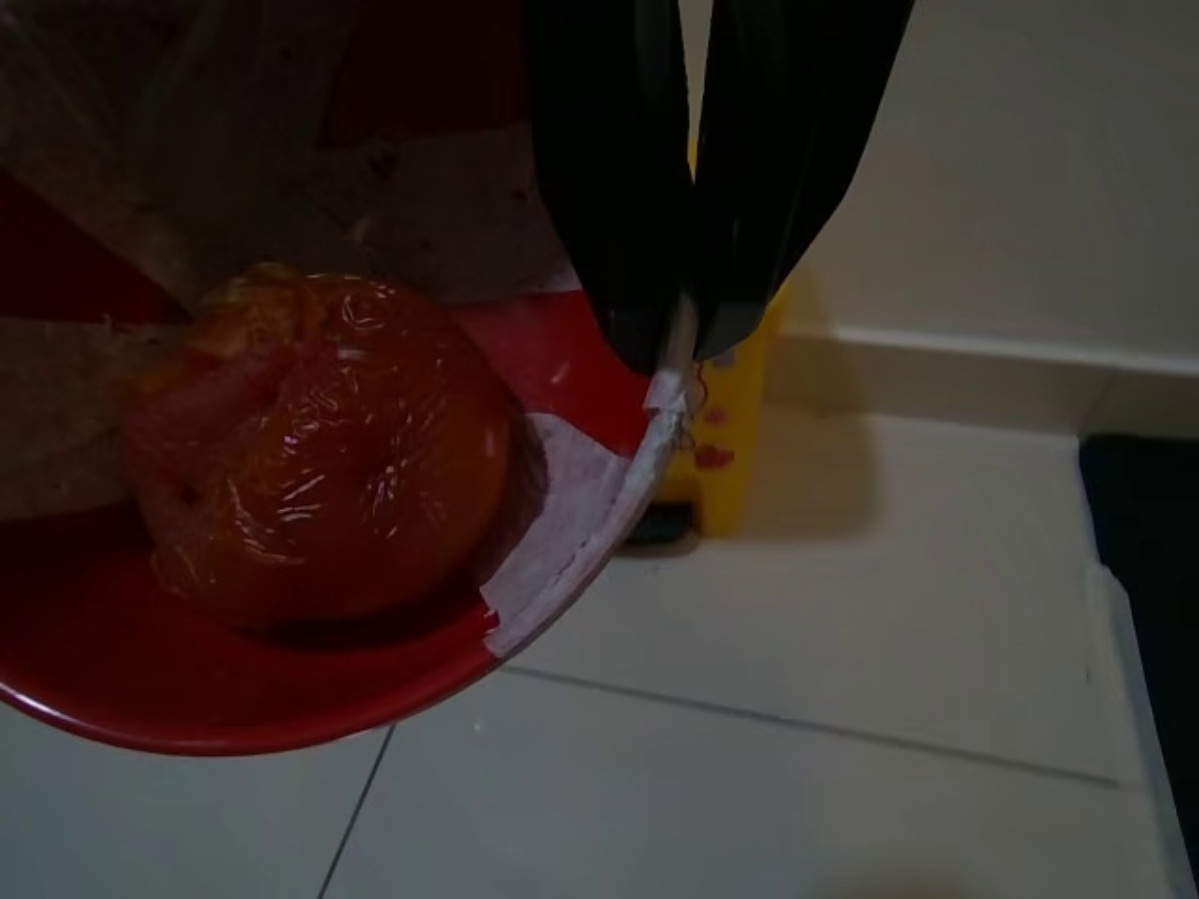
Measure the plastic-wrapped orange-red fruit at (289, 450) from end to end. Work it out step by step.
Actual size: about 7.3 cm
Edge pixels: (125, 426), (502, 483)
Apparent size = sqrt((502 - 125)^2 + (483 - 426)^2) = 381 px
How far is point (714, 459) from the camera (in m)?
0.551
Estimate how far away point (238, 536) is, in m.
0.126
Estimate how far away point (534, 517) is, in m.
0.139
